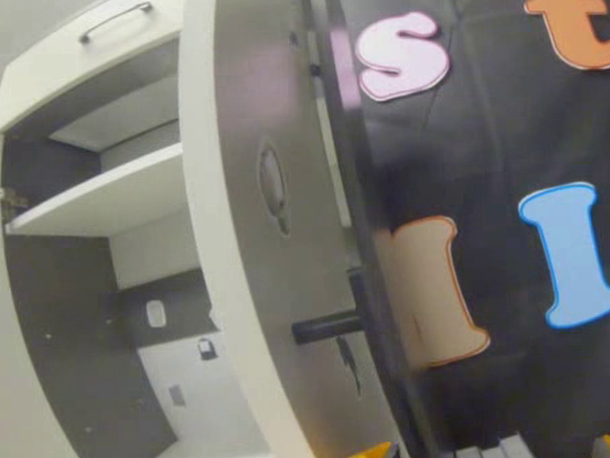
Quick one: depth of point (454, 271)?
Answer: Its depth is about 57.1 centimeters.
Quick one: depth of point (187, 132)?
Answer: Its depth is about 12.0 centimeters.
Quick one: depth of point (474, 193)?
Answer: Its depth is about 58.2 centimeters.
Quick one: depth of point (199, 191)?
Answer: Its depth is about 11.9 centimeters.
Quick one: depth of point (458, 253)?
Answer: Its depth is about 57.8 centimeters.
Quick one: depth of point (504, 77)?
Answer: Its depth is about 59.1 centimeters.
